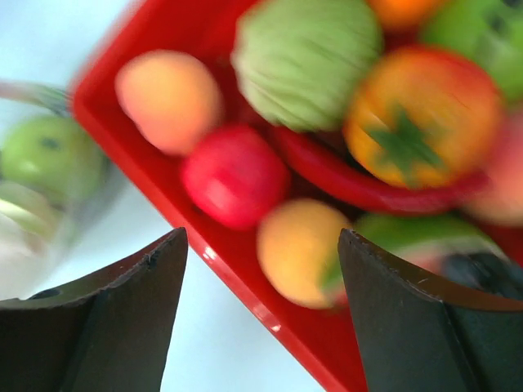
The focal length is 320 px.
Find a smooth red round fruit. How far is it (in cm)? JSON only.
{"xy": [234, 175], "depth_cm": 21.9}
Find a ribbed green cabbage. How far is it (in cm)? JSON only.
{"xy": [306, 61], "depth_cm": 18.6}
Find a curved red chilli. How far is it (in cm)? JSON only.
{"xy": [360, 184], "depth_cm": 21.2}
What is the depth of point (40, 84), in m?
0.33
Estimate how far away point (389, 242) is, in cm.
18.8
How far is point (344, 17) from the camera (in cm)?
18.3
